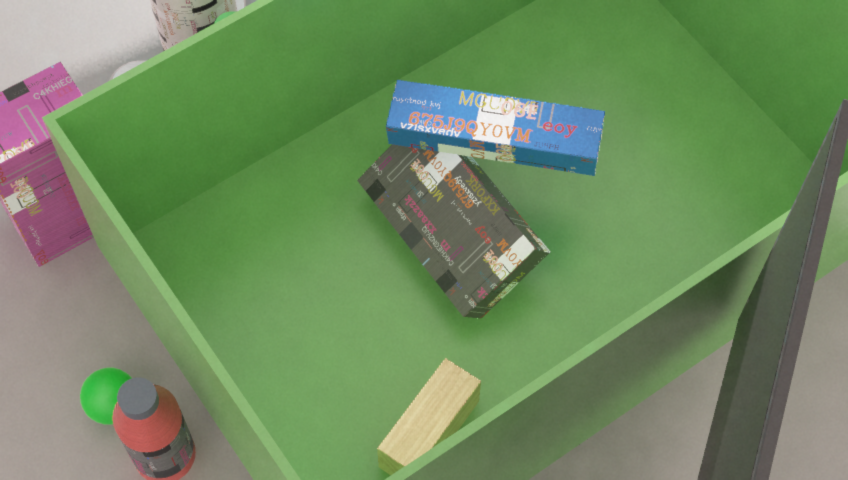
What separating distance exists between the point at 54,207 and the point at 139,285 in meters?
0.136

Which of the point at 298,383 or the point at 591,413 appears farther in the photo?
the point at 298,383

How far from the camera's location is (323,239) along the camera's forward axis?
4.300ft

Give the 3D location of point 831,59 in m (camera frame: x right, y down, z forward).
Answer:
(0.350, -0.155, 1.236)

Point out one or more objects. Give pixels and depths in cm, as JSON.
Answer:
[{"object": "ball", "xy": [102, 393], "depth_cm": 119.4}]

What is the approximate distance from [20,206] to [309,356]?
27.6 cm

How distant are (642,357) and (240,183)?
0.428 metres

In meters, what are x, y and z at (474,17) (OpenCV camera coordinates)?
(0.049, -0.215, 1.387)

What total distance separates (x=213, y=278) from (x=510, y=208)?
10.79 inches

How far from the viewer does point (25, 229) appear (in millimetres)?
1240

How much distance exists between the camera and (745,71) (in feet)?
4.479

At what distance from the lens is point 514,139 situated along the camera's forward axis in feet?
4.023

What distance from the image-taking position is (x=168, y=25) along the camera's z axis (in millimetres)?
1296

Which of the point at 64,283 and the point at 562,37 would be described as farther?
the point at 562,37

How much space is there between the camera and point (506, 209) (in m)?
1.245

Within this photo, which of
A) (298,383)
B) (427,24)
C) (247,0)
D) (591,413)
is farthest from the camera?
(247,0)

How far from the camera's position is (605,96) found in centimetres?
138.3

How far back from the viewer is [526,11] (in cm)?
142.9
